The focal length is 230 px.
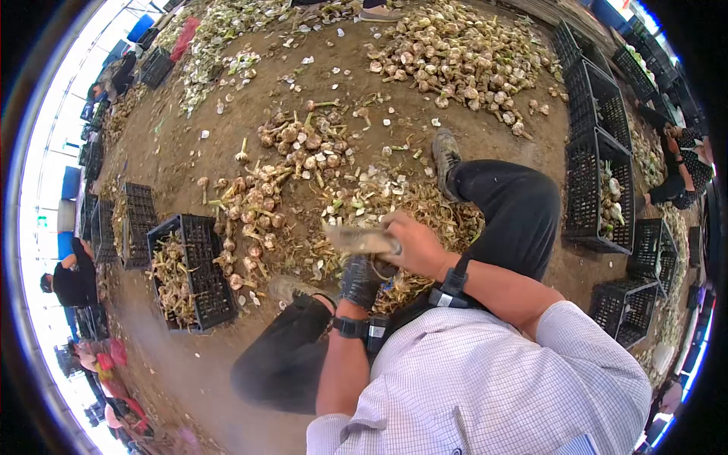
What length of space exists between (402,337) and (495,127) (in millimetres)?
798

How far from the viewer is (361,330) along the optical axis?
0.389 m

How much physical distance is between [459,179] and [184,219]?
910 millimetres

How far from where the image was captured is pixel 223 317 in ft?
2.390

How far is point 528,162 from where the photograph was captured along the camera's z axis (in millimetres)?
662

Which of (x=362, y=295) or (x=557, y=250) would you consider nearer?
(x=362, y=295)

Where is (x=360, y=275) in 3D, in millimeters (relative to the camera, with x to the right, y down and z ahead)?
(-12, 70, 410)

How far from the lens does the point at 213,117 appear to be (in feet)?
2.683

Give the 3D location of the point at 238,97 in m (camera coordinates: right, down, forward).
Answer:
(-0.586, -0.636, 0.807)

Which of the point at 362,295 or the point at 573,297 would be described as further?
the point at 573,297

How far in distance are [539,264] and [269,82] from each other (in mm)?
1134

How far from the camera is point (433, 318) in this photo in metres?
0.373

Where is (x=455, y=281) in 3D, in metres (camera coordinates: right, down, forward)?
(0.149, 0.077, 0.370)

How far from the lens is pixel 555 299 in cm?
28.3

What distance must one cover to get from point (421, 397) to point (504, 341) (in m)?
0.137

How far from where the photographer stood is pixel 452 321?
1.146 feet

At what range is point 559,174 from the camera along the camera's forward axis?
0.624 m

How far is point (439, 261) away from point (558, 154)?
75.5cm

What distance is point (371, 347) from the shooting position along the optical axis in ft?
1.275

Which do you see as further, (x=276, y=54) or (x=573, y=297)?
(x=276, y=54)

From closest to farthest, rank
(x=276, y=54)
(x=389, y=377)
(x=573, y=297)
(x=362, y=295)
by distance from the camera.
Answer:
1. (x=389, y=377)
2. (x=362, y=295)
3. (x=573, y=297)
4. (x=276, y=54)

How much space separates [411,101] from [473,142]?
0.277m

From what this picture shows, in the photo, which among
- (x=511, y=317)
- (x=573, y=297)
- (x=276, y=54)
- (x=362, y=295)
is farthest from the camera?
(x=276, y=54)
